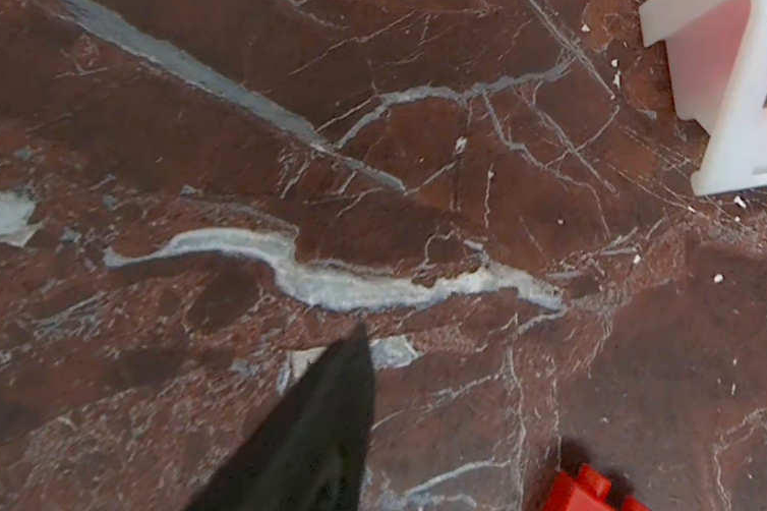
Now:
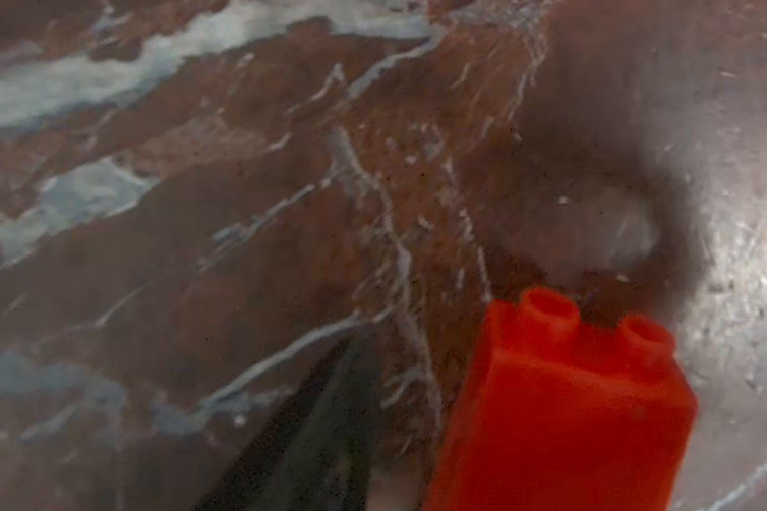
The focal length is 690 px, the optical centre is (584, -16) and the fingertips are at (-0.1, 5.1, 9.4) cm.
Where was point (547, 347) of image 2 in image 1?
[595, 496]
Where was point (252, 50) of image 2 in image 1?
[481, 296]
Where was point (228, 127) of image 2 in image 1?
[460, 334]
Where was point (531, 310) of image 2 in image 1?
[586, 475]
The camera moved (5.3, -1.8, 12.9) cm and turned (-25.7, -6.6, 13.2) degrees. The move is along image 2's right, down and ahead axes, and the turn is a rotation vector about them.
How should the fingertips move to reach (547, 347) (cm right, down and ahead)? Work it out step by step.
In image 1: (595, 496)
Lens distortion: small, but non-square pixels can throw off triangulation
Estimated depth ≈ 9.9 cm
Right of the camera ≈ -0.5 cm
Down from the camera ≈ 4.9 cm
Offset = (right, down, depth) - fingertips = (-0.5, 4.9, 9.9) - (-0.1, 5.1, 9.4) = (-0.4, -0.2, 0.5) cm
If I closed now, would that point be between the fingertips? maybe
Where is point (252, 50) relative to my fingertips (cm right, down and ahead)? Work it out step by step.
In image 1: (481, 296)
Lens distortion: small
Corrected for the turn = (481, 296) rotated by (25.7, 6.6, -13.2) degrees = (600, -26)
Shift in x = 600 - 252 = 348 px
Pixels from centre = 600 - 584 = 16 px
Depth = (focal length × move right - pixels from centre × move ahead) / shift = (690 × 5.3 - 16 × 12.9) / 348 = (3657 - 206.4) / 348 = 3450.6 / 348 = 9.9 cm
Right of the camera = (x - centre x) × depth / focal length = (252 - 584) × 9.9 / 690 = -4.8 cm
Down from the camera = (y - centre y) × depth / focal length = (50 - (-16)) × 9.9 / 690 = 0.9 cm
Offset = (right, down, depth) - fingertips = (-4.8, 0.9, 9.9) - (-0.1, 5.1, 9.4) = (-4.7, -4.2, 0.5) cm
If I closed now, would that point be between the fingertips? no
